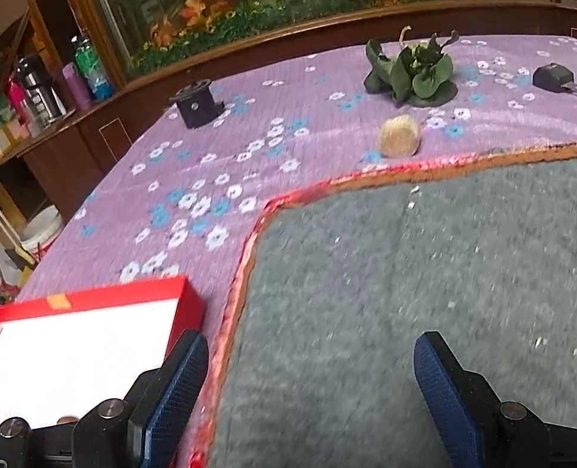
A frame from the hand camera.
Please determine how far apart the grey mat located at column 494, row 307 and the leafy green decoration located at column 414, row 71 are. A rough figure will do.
34 cm
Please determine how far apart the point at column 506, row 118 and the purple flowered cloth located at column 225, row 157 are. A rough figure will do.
33 cm
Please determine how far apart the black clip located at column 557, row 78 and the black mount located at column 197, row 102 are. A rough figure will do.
52 cm
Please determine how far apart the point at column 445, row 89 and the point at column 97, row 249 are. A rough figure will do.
45 cm
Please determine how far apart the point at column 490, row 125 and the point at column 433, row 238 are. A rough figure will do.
19 cm
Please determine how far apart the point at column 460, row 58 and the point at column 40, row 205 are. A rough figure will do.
225 cm
